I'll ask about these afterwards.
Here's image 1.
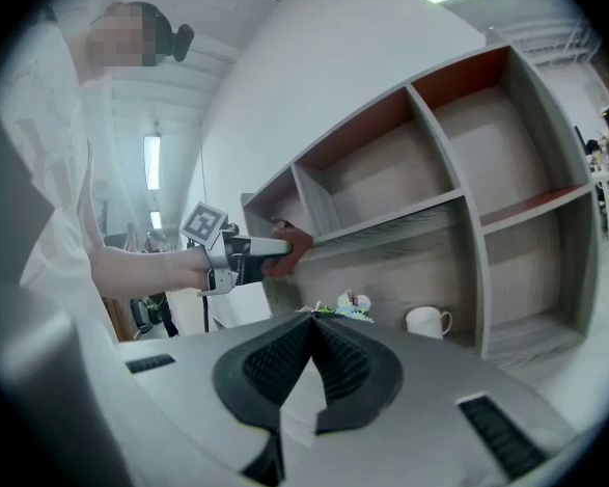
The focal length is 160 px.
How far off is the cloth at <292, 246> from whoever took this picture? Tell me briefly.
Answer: Around 29.8 centimeters.
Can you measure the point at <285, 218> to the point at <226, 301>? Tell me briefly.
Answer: Around 129.6 centimeters, point to point.
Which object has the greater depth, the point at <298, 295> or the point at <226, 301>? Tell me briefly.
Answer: It's the point at <226, 301>.
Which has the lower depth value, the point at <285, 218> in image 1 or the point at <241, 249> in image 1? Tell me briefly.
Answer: The closer one is the point at <241, 249> in image 1.
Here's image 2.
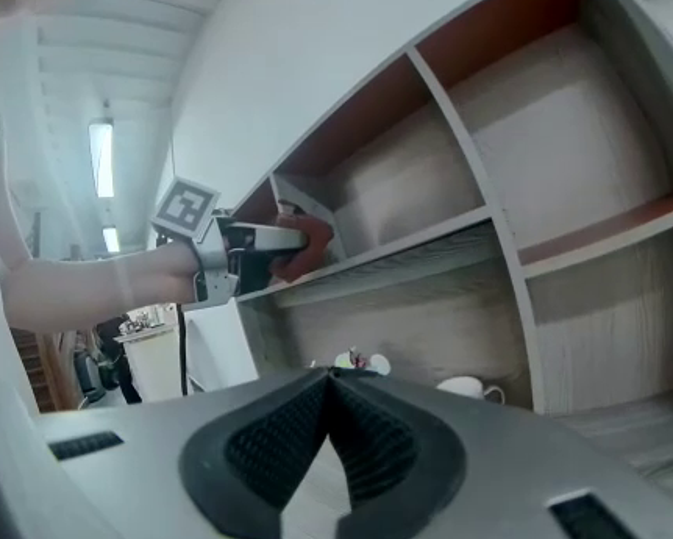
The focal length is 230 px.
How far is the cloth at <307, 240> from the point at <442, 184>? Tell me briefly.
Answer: Close to 23.1 centimeters.
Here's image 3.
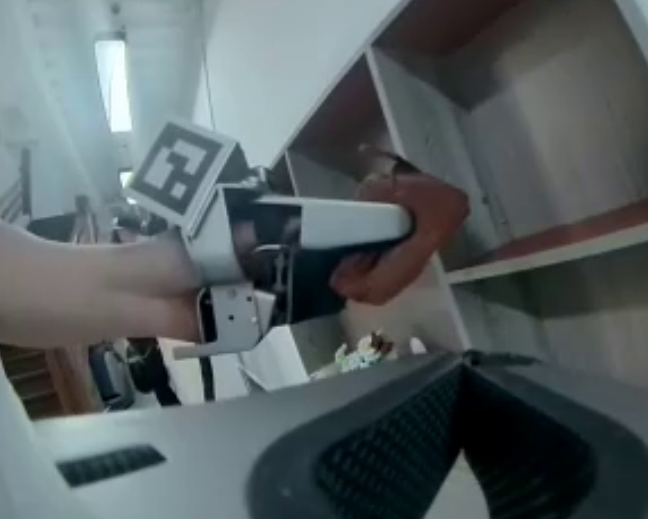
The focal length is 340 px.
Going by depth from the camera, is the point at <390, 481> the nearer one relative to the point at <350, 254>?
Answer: Yes
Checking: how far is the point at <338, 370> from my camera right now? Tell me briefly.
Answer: 85.5 centimeters from the camera.
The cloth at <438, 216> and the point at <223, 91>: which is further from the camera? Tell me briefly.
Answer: the point at <223, 91>
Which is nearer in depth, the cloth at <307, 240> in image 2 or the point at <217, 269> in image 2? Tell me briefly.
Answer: The point at <217, 269> in image 2, it seems.
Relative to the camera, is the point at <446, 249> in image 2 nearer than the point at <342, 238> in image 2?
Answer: Yes
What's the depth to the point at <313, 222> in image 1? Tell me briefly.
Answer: 37.6 centimeters, roughly.
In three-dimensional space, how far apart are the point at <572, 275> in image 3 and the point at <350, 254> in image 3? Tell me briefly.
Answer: That's roughly 28.3 centimeters.
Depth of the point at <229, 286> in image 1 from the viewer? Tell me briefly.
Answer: Around 25.1 centimeters.
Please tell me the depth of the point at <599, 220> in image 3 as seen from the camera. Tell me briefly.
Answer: Approximately 24.1 centimeters.
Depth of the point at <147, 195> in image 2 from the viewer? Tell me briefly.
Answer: Roughly 258.6 centimeters from the viewpoint.
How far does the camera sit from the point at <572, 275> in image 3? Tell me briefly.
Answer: It's about 33.4 centimeters away.
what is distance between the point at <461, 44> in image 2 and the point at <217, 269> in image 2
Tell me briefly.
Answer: My estimate is 41.6 centimeters.
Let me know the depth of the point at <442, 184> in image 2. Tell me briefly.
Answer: Estimated at 34.3 centimeters.
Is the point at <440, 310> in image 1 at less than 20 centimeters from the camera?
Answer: No
